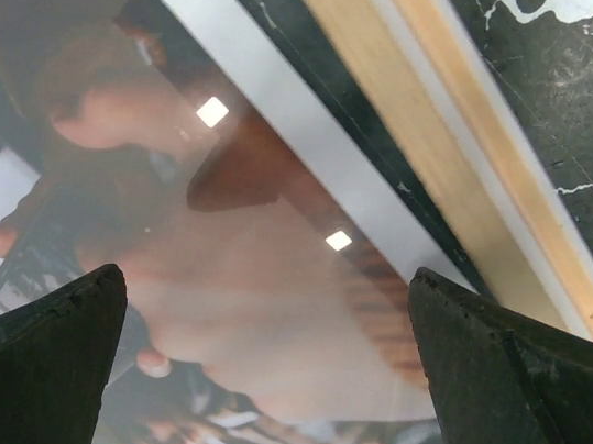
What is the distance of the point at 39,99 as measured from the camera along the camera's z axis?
0.167 metres

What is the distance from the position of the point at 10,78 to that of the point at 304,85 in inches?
4.32

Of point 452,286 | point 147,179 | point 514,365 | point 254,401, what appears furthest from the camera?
point 254,401

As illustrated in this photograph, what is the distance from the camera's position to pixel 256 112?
149 mm

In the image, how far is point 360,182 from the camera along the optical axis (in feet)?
0.497

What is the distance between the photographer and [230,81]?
0.146 m

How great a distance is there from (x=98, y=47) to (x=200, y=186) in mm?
56

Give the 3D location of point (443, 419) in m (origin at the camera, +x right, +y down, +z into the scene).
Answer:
(0.037, 0.050, 0.122)

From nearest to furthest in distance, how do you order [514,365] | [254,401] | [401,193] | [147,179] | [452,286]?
1. [514,365]
2. [452,286]
3. [401,193]
4. [147,179]
5. [254,401]

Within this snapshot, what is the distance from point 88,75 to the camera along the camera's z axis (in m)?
0.157

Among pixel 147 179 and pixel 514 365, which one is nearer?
pixel 514 365

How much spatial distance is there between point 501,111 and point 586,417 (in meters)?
0.088

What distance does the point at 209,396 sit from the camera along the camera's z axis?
224 millimetres

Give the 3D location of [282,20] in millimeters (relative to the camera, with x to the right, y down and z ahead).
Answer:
(-4, -57, 133)

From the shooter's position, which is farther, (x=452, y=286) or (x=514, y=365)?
(x=452, y=286)

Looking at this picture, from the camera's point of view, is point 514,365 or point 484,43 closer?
point 514,365

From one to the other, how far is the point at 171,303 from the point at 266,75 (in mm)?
108

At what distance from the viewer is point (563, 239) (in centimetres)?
14.3

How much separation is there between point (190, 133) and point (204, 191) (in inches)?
0.87

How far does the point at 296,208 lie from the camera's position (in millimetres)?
163

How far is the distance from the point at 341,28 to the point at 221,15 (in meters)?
0.035

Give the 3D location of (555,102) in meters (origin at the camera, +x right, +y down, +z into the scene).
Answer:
(0.068, -0.032, 0.128)

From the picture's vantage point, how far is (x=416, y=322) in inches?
5.67
